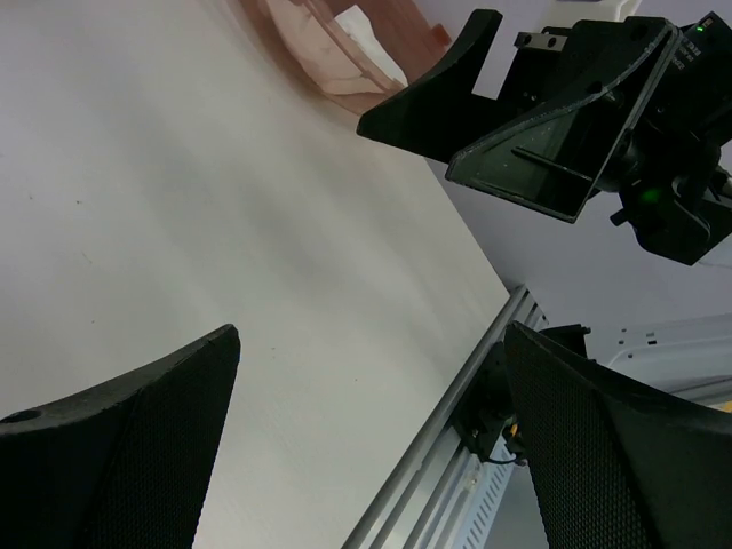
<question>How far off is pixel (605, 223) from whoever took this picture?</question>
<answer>Roughly 744 mm from the viewpoint.</answer>
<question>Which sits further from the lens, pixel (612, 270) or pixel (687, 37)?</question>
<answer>Pixel (612, 270).</answer>
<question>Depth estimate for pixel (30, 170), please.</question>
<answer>320 mm.</answer>
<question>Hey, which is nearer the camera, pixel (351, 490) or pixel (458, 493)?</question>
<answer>Pixel (351, 490) is nearer the lens.</answer>
